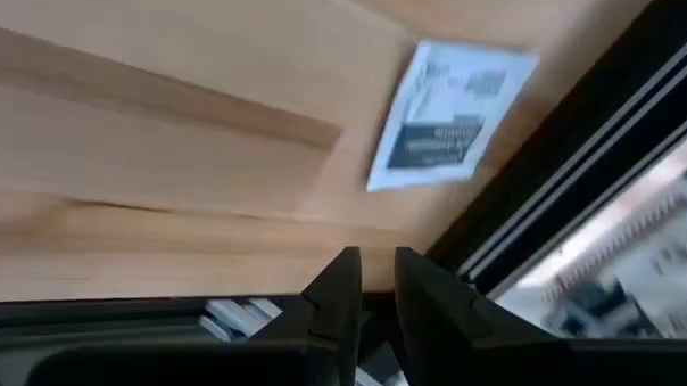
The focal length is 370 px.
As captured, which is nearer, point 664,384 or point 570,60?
point 664,384

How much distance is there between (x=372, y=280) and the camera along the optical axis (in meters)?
0.220

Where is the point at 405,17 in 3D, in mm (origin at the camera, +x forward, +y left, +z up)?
(117, -20, 55)

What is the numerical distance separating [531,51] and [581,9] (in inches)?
0.86

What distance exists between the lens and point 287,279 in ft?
0.624

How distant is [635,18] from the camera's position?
0.148 m

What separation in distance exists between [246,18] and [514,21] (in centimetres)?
9.4

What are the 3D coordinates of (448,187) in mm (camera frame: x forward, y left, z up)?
(183, -52, 3)

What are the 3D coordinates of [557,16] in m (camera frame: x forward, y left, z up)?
(0.135, -0.079, 0.065)

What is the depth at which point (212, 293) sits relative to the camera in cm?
17.7

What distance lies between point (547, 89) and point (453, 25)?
0.063 m

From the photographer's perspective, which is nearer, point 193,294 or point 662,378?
point 662,378

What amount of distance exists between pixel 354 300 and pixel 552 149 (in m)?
0.161

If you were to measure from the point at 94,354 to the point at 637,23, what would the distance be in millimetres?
202

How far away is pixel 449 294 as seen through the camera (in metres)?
0.074

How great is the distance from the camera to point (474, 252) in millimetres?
213

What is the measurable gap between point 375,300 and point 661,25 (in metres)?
0.195

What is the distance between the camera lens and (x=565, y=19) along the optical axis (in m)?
0.138

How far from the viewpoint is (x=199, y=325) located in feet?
0.573

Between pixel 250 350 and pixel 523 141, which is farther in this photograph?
pixel 523 141

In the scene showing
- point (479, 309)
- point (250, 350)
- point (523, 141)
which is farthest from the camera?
point (523, 141)

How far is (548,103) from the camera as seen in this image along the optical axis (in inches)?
6.50

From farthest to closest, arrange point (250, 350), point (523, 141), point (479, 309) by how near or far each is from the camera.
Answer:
point (523, 141), point (479, 309), point (250, 350)
